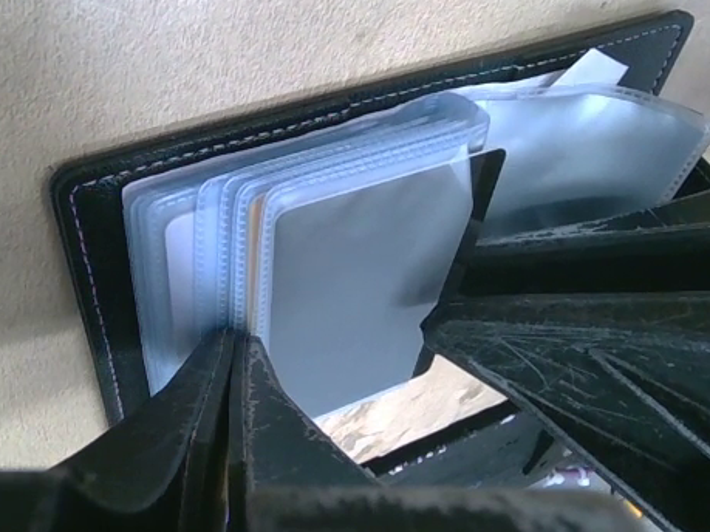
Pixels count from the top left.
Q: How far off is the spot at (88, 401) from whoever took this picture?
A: about 6.1 inches
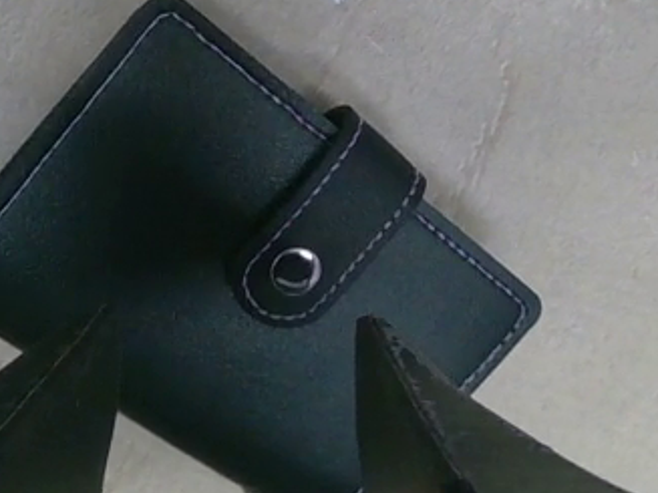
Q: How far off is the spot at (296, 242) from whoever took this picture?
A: about 6.4 inches
